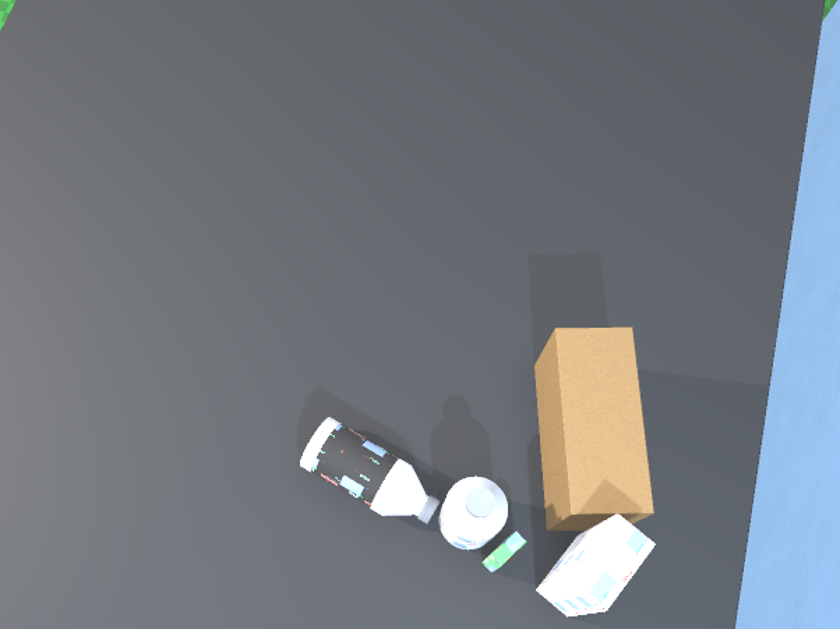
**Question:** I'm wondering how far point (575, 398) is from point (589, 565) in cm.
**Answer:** 18

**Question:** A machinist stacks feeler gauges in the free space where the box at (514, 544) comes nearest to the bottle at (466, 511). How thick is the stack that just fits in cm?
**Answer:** 1

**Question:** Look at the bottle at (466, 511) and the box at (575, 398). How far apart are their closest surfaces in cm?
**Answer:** 6

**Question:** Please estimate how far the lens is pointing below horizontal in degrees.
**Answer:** 69

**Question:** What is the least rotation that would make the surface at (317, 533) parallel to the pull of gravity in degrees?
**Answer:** 90

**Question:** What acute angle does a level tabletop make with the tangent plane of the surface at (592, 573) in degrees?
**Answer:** 0

